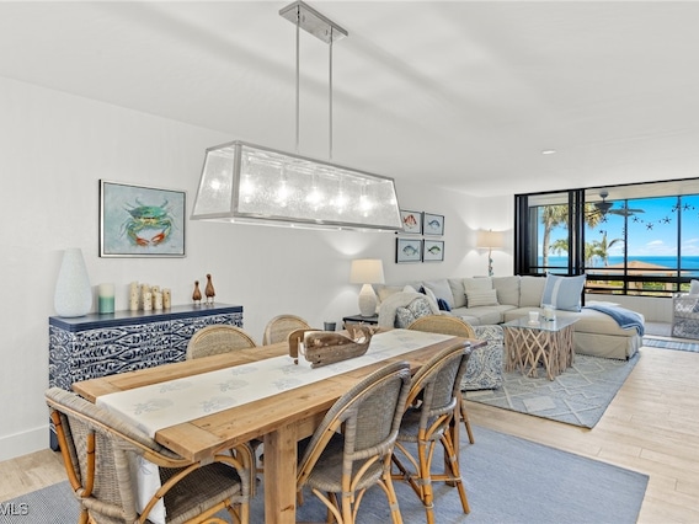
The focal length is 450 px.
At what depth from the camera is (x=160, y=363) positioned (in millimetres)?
3161

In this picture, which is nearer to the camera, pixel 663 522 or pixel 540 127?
pixel 663 522

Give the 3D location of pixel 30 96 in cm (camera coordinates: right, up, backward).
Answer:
(-212, 110, -290)

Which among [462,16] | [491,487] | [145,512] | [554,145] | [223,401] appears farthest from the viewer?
[554,145]

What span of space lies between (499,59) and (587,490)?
2.48 metres

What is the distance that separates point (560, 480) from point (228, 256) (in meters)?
3.11

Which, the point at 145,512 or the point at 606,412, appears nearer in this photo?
the point at 145,512

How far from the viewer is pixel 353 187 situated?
2566 millimetres

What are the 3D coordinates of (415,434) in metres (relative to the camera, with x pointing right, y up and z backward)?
(0.32, -0.85, -2.21)

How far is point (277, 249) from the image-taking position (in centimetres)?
465

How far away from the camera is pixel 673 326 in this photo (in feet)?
22.7

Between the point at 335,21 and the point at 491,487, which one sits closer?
the point at 335,21

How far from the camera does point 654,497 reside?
2.50m

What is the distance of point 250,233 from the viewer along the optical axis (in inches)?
171

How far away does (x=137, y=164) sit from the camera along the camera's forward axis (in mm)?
3459

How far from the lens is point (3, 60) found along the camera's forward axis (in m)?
2.53

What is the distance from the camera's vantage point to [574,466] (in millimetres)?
2829

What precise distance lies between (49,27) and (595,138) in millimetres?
4320

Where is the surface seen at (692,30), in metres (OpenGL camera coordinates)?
(1.67, 1.13, -2.23)

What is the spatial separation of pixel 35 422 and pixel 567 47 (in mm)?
4011

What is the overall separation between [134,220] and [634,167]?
5747mm

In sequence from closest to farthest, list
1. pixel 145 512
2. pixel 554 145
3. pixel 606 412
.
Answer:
pixel 145 512
pixel 606 412
pixel 554 145

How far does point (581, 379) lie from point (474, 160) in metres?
2.65
